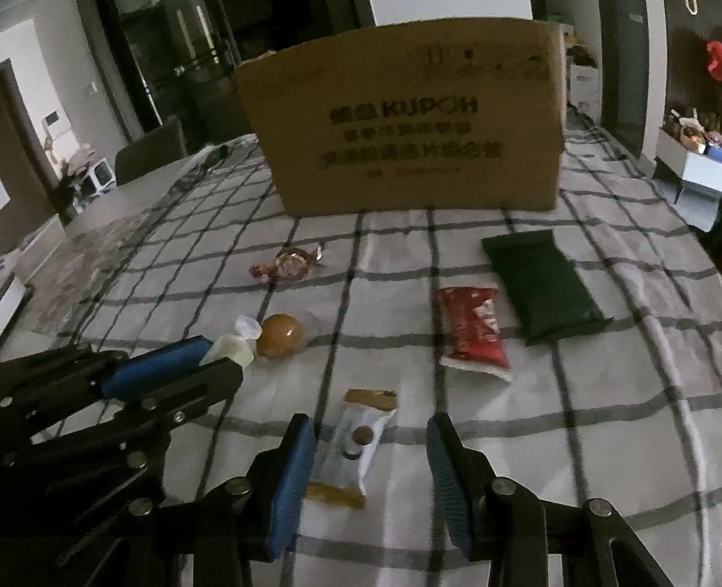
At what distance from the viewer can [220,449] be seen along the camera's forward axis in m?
0.15

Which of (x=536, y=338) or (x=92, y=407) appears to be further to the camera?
(x=92, y=407)

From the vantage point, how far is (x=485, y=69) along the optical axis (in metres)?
0.17

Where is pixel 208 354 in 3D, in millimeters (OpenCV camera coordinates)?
(-72, 27, 146)

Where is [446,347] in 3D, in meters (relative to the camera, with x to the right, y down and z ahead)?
(0.043, 0.026, 0.165)

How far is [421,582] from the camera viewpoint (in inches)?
3.45

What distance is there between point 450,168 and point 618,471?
0.705 feet

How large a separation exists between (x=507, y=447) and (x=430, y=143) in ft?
0.64

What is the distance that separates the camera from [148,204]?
52.5 centimetres

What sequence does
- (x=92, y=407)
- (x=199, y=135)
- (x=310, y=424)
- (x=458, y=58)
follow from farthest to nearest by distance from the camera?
(x=199, y=135), (x=92, y=407), (x=458, y=58), (x=310, y=424)

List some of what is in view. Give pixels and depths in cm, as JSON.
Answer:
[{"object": "dark green pouch", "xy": [541, 287], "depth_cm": 16.7}, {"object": "red packet", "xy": [472, 326], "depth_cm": 15.0}, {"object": "cardboard box", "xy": [409, 122], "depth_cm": 21.0}, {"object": "purple-gold wrapped candy", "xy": [290, 265], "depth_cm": 22.7}, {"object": "checked tablecloth", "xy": [612, 447], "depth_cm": 10.4}, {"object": "small white-and-tan snack packet", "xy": [354, 447], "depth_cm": 12.7}]

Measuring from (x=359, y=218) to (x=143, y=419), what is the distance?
22.2 centimetres

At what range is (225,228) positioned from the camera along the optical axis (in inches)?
12.85

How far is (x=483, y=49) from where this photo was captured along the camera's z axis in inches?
6.27

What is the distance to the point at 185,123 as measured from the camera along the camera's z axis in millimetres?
1570

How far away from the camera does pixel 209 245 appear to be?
30.8 cm

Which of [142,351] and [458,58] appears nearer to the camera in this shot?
[458,58]

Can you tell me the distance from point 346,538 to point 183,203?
0.48m
